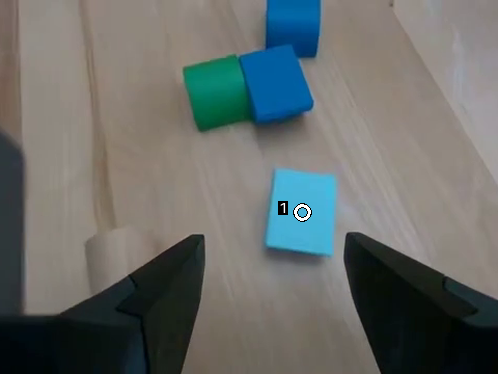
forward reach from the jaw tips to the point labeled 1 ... 38 mm.
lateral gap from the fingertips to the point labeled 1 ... Right: 14 mm.
